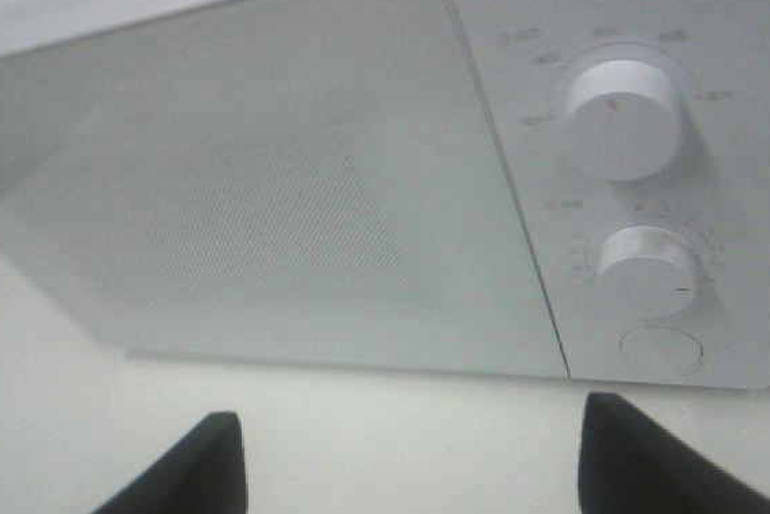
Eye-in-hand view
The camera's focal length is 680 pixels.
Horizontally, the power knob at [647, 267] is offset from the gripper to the right.
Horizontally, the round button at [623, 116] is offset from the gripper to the right.
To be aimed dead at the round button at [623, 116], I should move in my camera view up.
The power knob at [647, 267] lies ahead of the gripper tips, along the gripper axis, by 14.0 cm.
